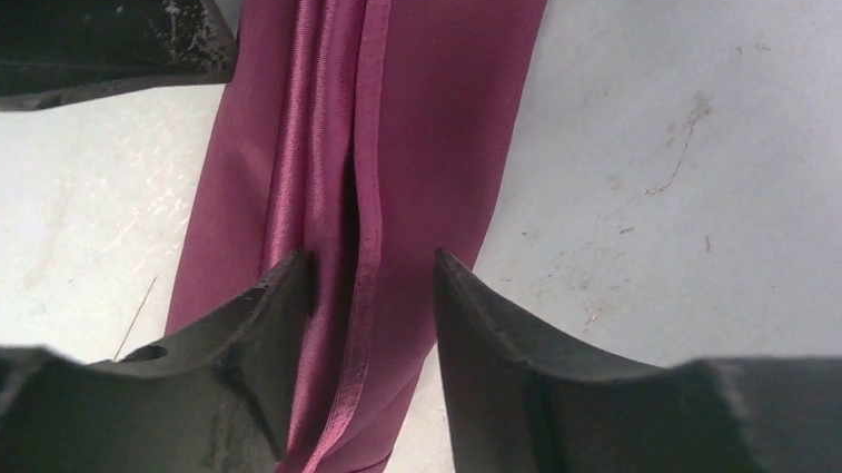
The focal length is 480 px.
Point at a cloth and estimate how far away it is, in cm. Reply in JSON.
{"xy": [355, 161], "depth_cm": 14.9}
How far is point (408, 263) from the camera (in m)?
0.15
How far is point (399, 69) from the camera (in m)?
0.15
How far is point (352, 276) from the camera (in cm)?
14.9
